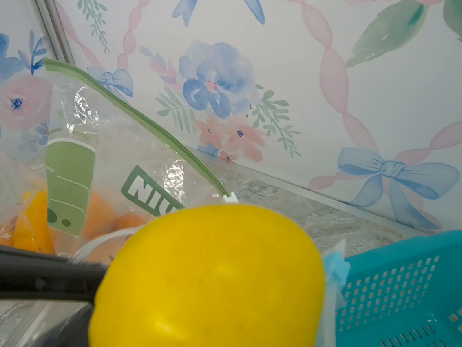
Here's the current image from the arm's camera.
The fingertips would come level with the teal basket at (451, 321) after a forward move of 5.9 inches.
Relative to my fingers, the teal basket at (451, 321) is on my right.
